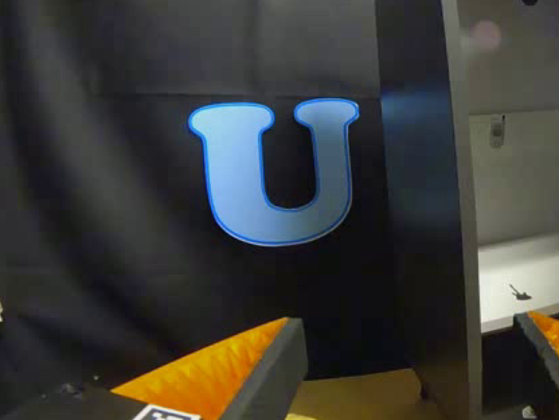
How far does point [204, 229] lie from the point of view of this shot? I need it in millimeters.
806
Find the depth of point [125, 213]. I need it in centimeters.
79.4
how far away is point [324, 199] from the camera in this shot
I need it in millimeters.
809
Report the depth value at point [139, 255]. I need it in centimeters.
80.9
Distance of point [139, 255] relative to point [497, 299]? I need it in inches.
24.9
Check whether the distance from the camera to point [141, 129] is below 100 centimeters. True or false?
true
